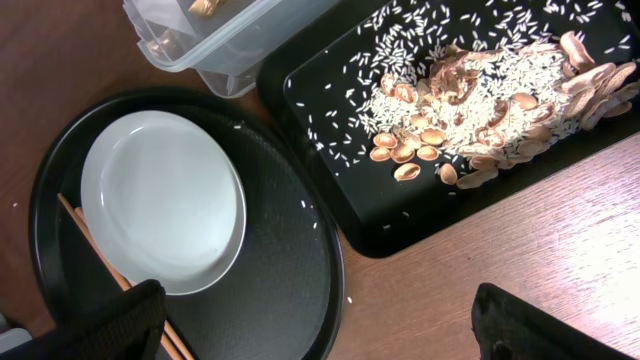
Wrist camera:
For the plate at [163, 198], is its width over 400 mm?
no

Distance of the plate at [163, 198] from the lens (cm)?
34.1 cm

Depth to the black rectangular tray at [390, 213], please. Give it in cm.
29.4 cm

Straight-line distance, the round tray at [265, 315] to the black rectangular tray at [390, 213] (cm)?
16.9 cm

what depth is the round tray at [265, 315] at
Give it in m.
0.337 m

